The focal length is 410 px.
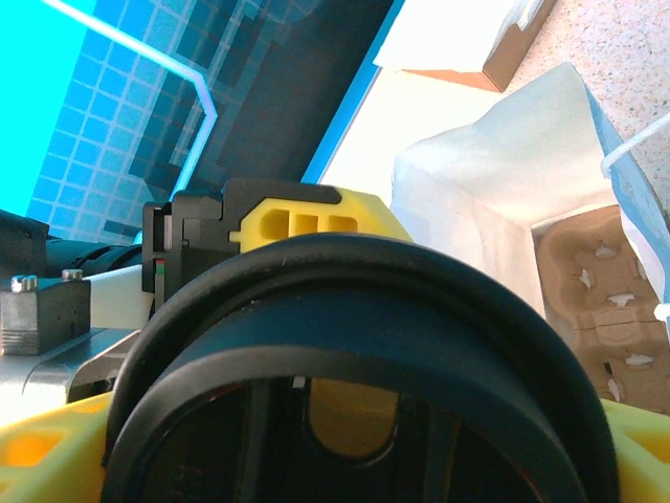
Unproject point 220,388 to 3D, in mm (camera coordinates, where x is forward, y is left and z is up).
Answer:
(54, 15, -17)

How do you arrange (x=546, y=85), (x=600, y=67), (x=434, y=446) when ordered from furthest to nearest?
(x=600, y=67)
(x=546, y=85)
(x=434, y=446)

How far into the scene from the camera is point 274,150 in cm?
77.1

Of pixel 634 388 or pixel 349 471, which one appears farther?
pixel 634 388

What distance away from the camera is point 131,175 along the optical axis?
65.7 cm

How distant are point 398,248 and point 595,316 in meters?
0.404

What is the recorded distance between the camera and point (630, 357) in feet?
1.181

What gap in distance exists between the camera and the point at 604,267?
0.393 m

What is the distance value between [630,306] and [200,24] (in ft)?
2.151

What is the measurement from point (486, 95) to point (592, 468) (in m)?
0.568

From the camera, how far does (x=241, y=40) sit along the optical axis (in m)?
0.646

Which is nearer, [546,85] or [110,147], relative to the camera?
[546,85]

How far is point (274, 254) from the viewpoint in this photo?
0.214ft

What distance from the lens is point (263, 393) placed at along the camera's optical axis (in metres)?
0.063

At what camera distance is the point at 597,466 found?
62 millimetres

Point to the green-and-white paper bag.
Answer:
[492, 200]

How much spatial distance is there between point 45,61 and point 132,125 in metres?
0.127

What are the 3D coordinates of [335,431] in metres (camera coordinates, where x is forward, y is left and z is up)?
(0.078, 0.000, -0.033)
